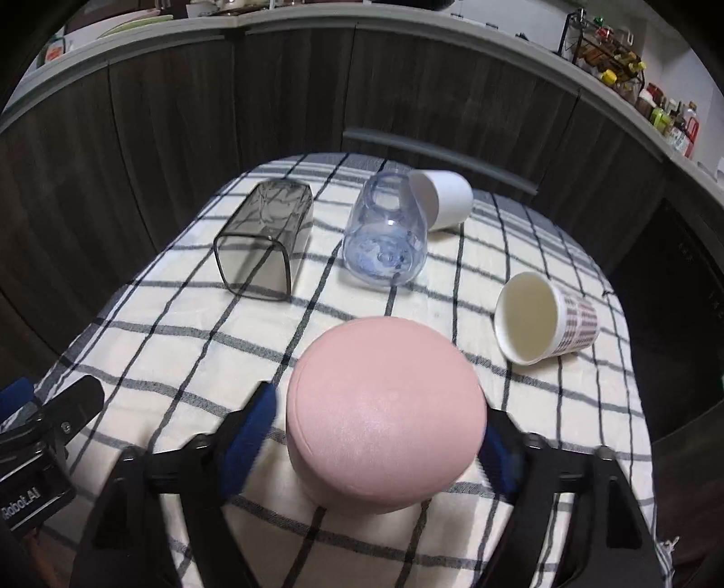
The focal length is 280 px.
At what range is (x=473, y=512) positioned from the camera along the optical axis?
13.5 centimetres

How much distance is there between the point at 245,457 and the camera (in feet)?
0.249

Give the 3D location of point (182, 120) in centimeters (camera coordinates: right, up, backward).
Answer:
(-49.2, 51.3, -49.1)

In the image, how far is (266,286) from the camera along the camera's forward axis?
0.210m

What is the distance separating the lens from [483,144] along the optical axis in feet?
1.997

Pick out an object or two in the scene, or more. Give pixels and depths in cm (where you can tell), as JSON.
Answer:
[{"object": "pink cup", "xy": [385, 416], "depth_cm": 6.8}, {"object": "patterned paper cup", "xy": [543, 318], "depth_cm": 17.5}, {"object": "checked tablecloth", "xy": [181, 344], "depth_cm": 17.9}, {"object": "white cup", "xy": [441, 196], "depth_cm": 25.1}, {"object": "clear bottle", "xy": [385, 230]}, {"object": "smoky square cup", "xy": [265, 234], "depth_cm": 17.7}]

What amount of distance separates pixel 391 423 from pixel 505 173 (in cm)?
81.7

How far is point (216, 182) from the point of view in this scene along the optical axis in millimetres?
762

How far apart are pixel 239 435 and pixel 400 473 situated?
0.164 feet

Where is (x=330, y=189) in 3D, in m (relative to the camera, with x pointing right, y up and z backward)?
(-0.046, 0.159, -0.336)

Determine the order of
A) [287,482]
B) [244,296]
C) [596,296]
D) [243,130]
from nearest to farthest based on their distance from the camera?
[287,482] → [244,296] → [596,296] → [243,130]

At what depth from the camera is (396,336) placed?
8.4cm

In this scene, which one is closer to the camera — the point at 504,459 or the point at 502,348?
the point at 504,459

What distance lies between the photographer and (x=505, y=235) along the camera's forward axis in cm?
32.7

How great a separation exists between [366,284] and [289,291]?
0.228ft

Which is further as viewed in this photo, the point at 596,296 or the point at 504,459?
the point at 596,296

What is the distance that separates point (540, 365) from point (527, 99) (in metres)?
0.684

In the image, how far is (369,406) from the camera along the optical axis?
0.069m
